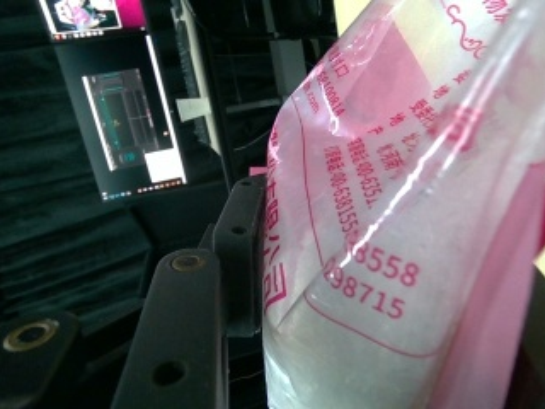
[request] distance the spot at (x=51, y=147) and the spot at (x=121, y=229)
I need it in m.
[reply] Around 0.53 m.
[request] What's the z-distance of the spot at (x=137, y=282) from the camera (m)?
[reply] Somewhere near 2.12 m.
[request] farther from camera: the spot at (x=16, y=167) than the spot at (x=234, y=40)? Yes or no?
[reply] yes
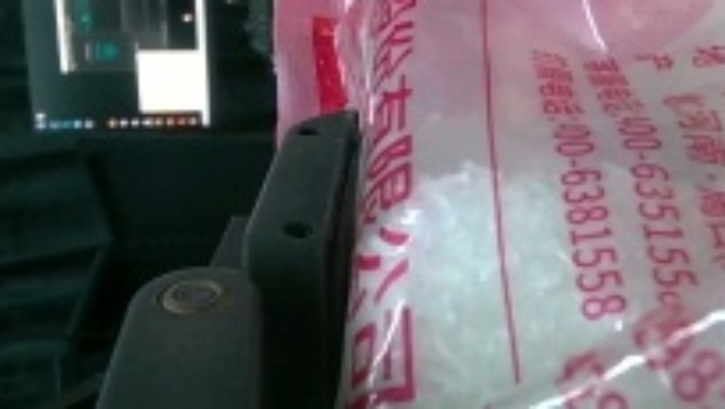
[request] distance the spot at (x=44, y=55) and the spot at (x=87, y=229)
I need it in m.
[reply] Around 0.58 m.
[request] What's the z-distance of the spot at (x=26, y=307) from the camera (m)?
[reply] Somewhere near 2.13 m.
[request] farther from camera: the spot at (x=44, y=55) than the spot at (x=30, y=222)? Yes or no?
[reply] no
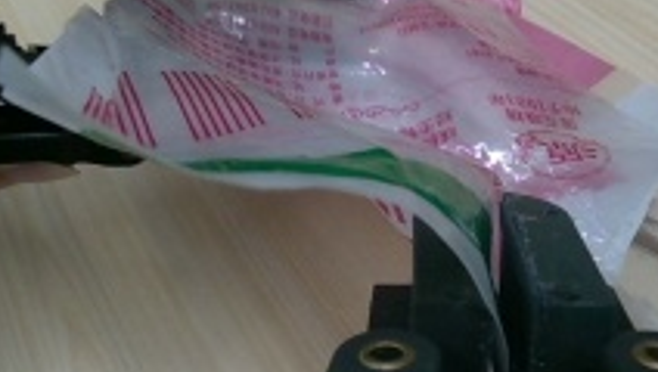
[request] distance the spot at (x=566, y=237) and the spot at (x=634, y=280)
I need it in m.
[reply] Around 0.06 m.
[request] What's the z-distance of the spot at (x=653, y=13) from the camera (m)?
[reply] Somewhere near 0.28 m.
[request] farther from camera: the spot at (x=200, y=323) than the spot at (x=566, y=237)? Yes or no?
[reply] yes
